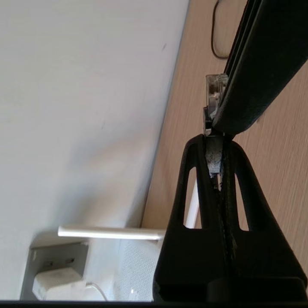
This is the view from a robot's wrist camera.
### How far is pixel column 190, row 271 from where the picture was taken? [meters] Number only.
0.072

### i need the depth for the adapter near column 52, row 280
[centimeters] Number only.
41.7

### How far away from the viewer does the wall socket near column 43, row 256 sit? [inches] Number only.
16.8

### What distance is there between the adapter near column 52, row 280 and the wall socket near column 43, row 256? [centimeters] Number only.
3.7

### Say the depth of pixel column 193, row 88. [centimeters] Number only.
47.1

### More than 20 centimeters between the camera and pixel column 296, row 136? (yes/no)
Yes

